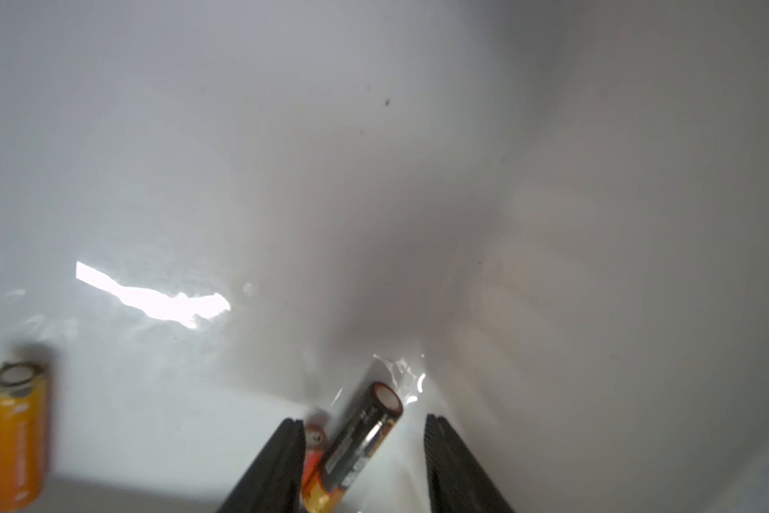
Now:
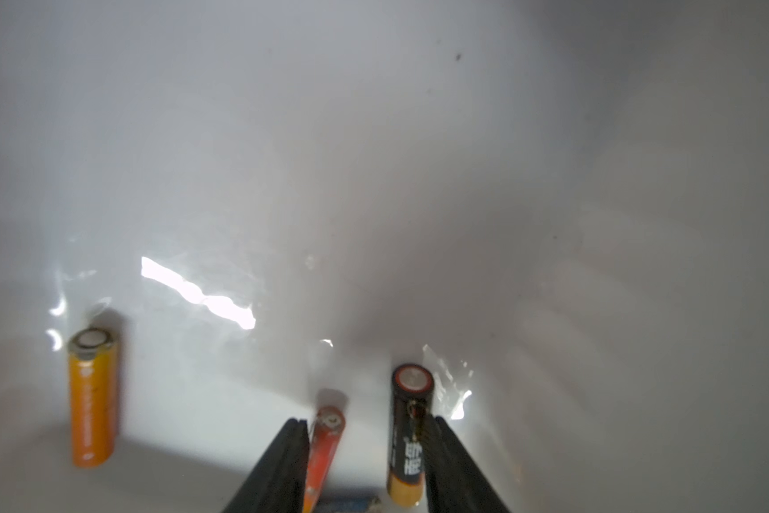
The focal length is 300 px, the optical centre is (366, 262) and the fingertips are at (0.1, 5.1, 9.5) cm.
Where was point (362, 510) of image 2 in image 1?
out of view
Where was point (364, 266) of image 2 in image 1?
[305, 290]
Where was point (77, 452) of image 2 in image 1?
[2, 494]
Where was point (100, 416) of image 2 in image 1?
[31, 454]
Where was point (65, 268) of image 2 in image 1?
out of view
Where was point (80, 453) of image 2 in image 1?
[10, 493]
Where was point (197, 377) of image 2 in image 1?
[136, 406]
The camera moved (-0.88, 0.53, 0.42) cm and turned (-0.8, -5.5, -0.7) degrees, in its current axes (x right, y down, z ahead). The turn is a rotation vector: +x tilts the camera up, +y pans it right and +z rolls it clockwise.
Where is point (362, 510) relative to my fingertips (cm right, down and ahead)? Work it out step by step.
In image 1: out of view, so can't triangulate
Depth ≈ 11.9 cm
Right of the camera ≈ -0.1 cm
Down from the camera ≈ 9.2 cm
Offset = (right, down, depth) − fingertips = (-0.1, 9.2, 11.9) − (0.1, 5.1, 9.5) = (-0.2, 4.1, 2.4) cm
If I closed now, would that point be between the fingertips? no
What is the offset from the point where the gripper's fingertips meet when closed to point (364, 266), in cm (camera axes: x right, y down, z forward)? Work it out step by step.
In image 1: (305, 290)
Lens distortion: small
With the camera's turn undone = (305, 290) rotated by (0.8, 5.5, 0.7) degrees = (334, 285)
Shift in x = 334 − 364 = -30 px
Pixels from centre = 334 − 366 = -32 px
Depth = (focal length × move right − pixels from centre × move ahead) / shift = (300 × (-0.88) − (-32) × 0.42) / (-30) = (-264 − (-13.44)) / (-30) = -250.56 / (-30) = 8.4 cm
Right of the camera = (x − centre x) × depth / focal length = (364 − 366) × 8.4 / 300 = -0.1 cm
Down from the camera = (y − centre y) × depth / focal length = (266 − 262) × 8.4 / 300 = 0.1 cm
Offset = (right, down, depth) − fingertips = (-0.1, 0.1, 8.4) − (0.1, 5.1, 9.5) = (-0.2, -5.0, -1.1) cm
If I closed now, would that point be between the fingertips? no
